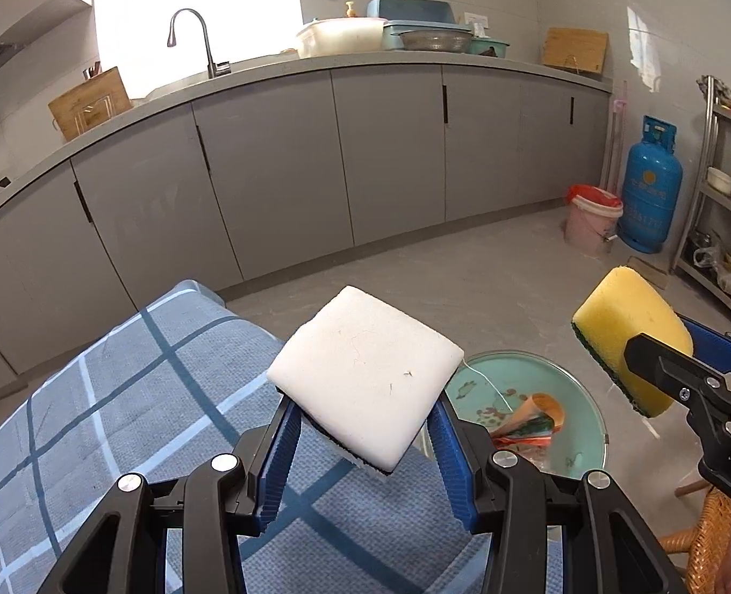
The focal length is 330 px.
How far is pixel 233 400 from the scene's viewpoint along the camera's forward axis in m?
0.241

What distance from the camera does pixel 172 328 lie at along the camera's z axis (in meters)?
0.321

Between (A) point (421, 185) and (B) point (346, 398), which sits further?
(A) point (421, 185)

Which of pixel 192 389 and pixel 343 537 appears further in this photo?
pixel 192 389

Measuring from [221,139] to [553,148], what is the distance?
4.757 feet

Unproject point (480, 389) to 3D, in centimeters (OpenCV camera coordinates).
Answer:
(15.2, 12.1, 40.9)

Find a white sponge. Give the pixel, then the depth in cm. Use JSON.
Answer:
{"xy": [365, 374], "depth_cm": 11.0}

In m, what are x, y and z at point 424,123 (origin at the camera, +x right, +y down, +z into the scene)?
(0.208, -0.614, 1.051)

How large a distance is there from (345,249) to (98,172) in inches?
36.41

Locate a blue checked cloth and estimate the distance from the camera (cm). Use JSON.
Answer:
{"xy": [96, 393], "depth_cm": 24.9}

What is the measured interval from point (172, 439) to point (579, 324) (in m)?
0.284

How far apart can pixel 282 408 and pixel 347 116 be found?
1.044 m

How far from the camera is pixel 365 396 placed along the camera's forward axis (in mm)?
105

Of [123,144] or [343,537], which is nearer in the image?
[343,537]

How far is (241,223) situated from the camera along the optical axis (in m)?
1.017

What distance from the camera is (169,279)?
100.5 centimetres

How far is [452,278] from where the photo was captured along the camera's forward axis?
3.825 feet

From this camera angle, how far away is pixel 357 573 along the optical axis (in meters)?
0.136

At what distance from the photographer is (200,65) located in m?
1.050
